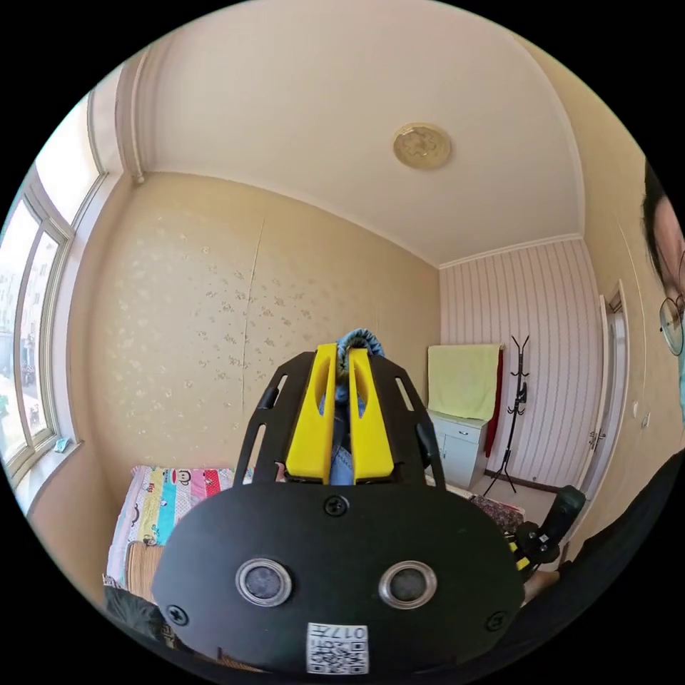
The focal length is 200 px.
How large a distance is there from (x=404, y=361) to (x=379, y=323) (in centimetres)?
61.3

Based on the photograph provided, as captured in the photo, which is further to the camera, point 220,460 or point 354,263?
point 354,263

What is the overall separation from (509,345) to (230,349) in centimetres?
316.1

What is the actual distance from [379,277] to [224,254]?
1.699 m

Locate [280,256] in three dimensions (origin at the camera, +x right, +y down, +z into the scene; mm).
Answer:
(-604, -850, 1652)

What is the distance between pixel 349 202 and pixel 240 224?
44.91 inches

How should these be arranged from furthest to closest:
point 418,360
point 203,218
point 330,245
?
point 418,360
point 330,245
point 203,218

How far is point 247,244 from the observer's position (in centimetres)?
147.6

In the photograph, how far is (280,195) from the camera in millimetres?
1594

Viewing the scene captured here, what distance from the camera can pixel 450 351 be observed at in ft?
8.275

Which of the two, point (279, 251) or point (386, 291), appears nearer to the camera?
point (279, 251)

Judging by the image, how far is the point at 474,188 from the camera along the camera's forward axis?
52.30 inches

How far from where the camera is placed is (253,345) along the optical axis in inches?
61.20

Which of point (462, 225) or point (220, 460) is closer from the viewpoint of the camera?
point (220, 460)

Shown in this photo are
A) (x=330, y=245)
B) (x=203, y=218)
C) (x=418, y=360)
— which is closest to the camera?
(x=203, y=218)

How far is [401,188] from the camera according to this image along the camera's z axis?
1.546 metres

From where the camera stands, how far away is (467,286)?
262.9cm

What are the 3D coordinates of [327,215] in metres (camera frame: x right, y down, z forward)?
(-0.217, -1.467, 1.891)

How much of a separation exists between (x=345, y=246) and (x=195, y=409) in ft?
6.996

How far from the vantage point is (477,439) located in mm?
2021

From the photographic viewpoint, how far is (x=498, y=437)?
2.127 meters

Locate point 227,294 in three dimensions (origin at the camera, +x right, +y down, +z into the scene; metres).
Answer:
(-0.964, -0.449, 1.418)

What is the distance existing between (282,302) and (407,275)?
1789 mm
